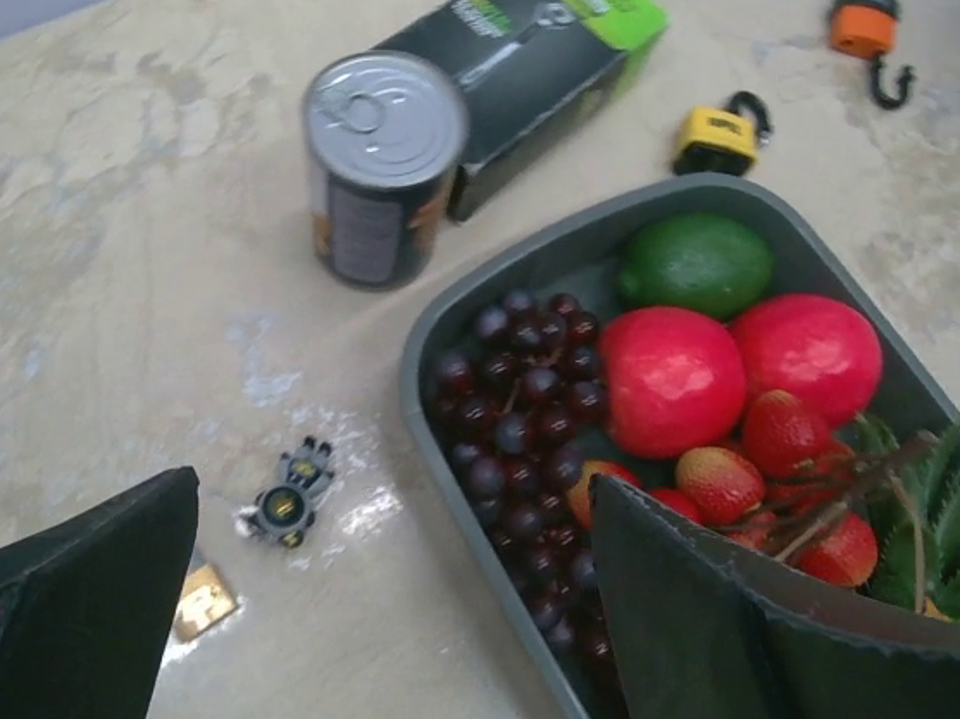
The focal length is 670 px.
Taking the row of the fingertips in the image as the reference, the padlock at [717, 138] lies above it.
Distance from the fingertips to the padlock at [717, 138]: 380 mm.
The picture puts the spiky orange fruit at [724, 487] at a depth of 308 mm.
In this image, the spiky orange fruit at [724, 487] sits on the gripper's right.
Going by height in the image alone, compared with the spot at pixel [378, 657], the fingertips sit higher.
